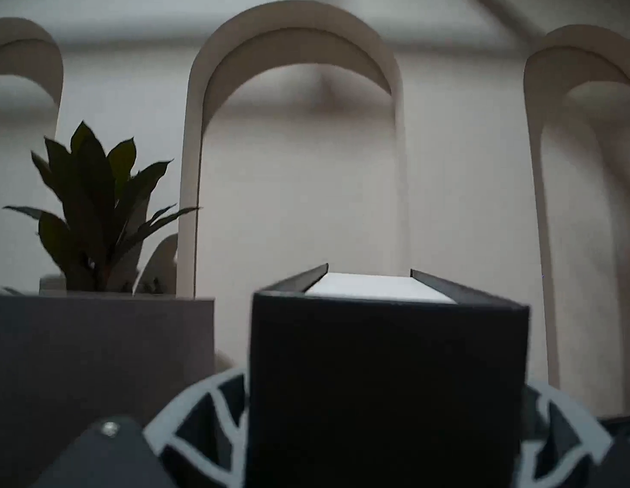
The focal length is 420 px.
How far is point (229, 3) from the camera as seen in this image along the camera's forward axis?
1.604 meters

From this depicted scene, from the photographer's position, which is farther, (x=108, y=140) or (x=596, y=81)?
(x=596, y=81)

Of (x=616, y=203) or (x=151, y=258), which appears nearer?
(x=151, y=258)

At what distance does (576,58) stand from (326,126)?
1255 millimetres

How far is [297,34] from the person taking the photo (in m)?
1.788

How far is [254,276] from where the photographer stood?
5.385 ft

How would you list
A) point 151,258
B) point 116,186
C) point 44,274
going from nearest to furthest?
point 116,186 < point 151,258 < point 44,274

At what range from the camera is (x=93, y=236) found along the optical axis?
4.039 ft

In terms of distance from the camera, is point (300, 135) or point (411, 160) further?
point (300, 135)

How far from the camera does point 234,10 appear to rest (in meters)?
1.599

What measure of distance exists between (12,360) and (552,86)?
7.008ft

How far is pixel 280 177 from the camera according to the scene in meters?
1.695

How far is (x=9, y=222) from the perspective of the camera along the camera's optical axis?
65.81 inches

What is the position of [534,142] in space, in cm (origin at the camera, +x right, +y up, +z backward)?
(94.9, 45.0, -169.9)

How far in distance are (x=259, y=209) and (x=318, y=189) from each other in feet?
0.795

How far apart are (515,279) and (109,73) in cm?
168.1

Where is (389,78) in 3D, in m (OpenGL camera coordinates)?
(0.297, 0.682, -1.684)

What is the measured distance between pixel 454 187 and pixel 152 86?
116.5cm

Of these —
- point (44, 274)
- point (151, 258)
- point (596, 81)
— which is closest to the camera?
point (151, 258)

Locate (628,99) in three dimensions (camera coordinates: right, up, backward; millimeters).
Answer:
(1487, 702, -1723)

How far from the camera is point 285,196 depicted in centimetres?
168.2

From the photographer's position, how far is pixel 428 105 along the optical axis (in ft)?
5.003

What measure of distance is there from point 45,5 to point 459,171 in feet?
5.935
